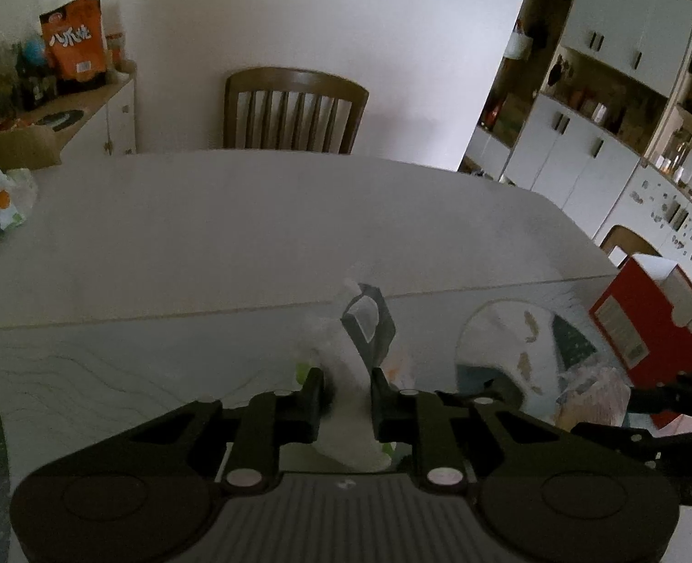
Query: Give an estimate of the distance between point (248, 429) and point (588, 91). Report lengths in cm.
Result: Estimated: 296.4cm.
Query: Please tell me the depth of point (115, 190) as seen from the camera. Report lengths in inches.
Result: Estimated at 13.6in.
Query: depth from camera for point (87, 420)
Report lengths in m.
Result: Approximately 0.168m.
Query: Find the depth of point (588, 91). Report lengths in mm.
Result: That's 1826mm.
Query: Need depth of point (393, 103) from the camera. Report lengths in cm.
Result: Its depth is about 112.1cm.
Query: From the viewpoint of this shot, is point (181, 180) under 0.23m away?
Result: no
